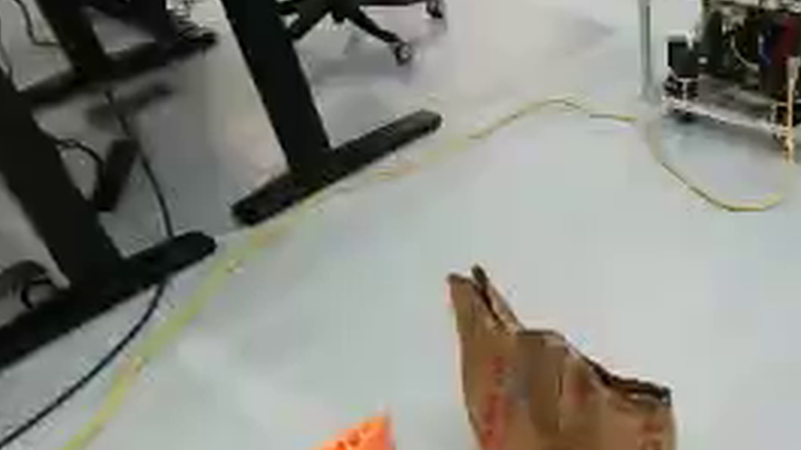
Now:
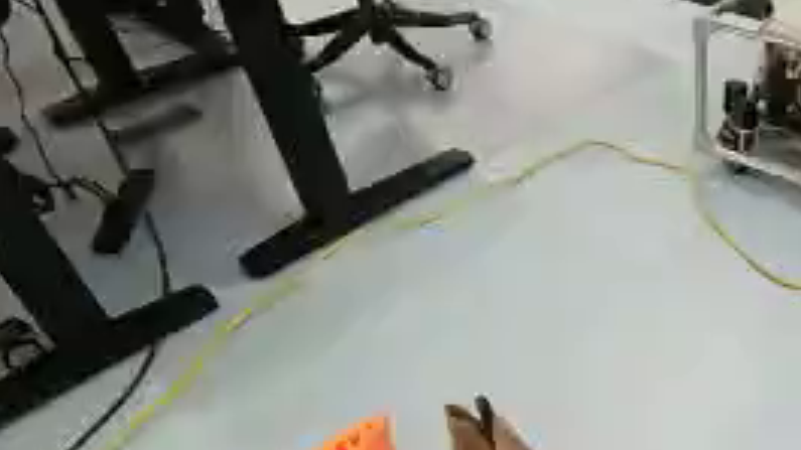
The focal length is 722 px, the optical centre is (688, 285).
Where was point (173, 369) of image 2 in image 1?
[182, 301]
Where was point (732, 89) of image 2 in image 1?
[674, 44]
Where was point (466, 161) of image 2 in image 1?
[435, 120]
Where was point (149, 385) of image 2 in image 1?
[162, 314]
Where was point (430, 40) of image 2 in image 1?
[390, 17]
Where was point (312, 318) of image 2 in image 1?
[305, 255]
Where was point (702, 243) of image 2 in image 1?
[653, 179]
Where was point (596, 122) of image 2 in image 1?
[551, 85]
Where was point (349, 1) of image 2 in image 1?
out of view
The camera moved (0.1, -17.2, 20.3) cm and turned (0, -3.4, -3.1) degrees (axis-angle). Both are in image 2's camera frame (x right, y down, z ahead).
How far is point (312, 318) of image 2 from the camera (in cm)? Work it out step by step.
Match in image 1: (305, 255)
Lens distortion: small
Without the rotation = (305, 255) rotated by (0, 3.4, 3.1) degrees = (360, 237)
Parallax in y = 237 − 318 = -81 px
Pixels from centre = 237 − 285 = -48 px
Depth = (focal length × move down − pixels from centre × move ahead) / parallax = (722 × (-17.2) − (-48) × 20.3) / (-81) = (-12418.4 − (-974.4)) / (-81) = -11444 / (-81) = 141.3 cm
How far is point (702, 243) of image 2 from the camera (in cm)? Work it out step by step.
Match in image 1: (653, 179)
Lens distortion: small
Without the rotation = (653, 179) rotated by (0, 3.4, 3.1) degrees = (702, 179)
Parallax in y = 179 − 243 = -64 px
Pixels from centre = 179 − 285 = -106 px
Depth = (focal length × move down − pixels from centre × move ahead) / parallax = (722 × (-17.2) − (-106) × 20.3) / (-64) = (-12418.4 − (-2151.8)) / (-64) = -10266.6 / (-64) = 160.4 cm
